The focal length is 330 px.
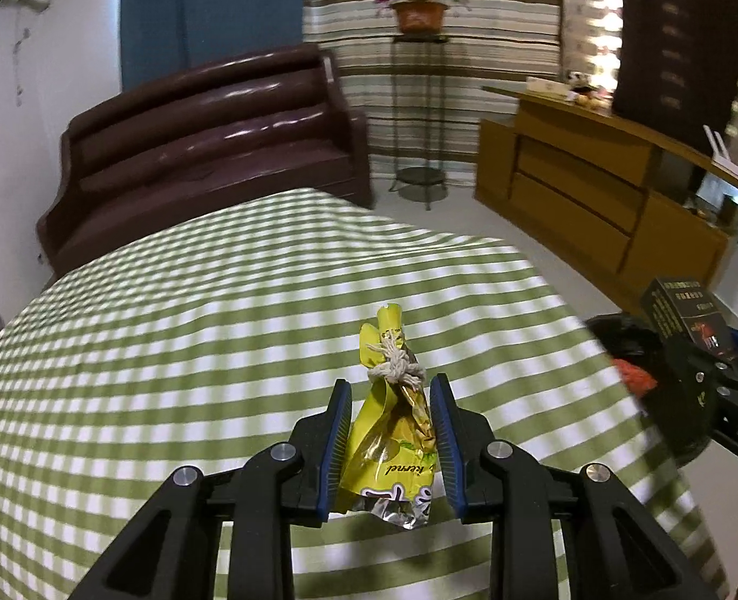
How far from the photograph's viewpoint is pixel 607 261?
3.375ft

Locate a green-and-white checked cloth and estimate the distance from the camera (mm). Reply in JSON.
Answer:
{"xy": [169, 353], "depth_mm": 234}

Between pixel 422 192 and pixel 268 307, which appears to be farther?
pixel 422 192

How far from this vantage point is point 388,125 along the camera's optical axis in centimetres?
186.9

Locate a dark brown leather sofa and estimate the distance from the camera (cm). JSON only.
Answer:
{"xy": [212, 133], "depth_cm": 158.2}

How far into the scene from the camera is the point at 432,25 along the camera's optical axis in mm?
1142

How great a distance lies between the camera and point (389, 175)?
2020mm

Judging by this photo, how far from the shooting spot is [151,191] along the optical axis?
1395 mm

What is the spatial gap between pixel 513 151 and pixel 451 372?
147.6 cm

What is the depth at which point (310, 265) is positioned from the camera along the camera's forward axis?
0.32m

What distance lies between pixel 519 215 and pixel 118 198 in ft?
7.15

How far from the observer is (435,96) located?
1.61 metres

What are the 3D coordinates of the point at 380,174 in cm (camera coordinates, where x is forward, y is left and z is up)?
(205.7, -6.5, 82.3)

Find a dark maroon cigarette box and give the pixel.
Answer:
(681, 311)

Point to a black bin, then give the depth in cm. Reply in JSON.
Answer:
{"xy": [623, 337], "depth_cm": 33.7}

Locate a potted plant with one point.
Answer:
[417,11]

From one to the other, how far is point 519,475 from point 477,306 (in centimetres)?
19.4

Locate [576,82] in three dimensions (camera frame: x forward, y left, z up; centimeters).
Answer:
(104.4, -92.4, 101.1)

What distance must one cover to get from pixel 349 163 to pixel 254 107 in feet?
2.48

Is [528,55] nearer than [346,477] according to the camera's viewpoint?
No

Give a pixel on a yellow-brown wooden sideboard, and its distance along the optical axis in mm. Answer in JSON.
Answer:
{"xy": [601, 192], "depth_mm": 954}

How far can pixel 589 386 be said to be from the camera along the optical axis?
0.18 meters
